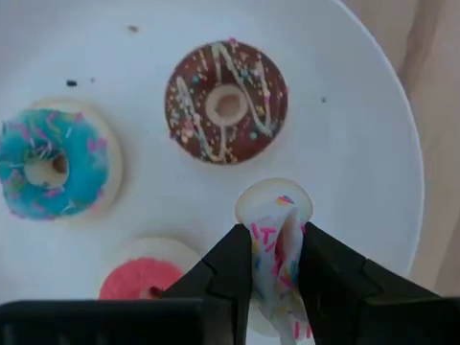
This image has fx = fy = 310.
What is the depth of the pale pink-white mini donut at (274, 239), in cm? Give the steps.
Real size ≈ 4.7 cm
Edges: (273, 178), (273, 326)
Apparent size = 326 − 178 = 148 px
Distance = focal length × real size / apparent size = 310 × 4.7 / 148 = 9.8 cm
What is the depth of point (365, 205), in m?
0.130
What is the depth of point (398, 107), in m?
0.115
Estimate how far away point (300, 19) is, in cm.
11.7
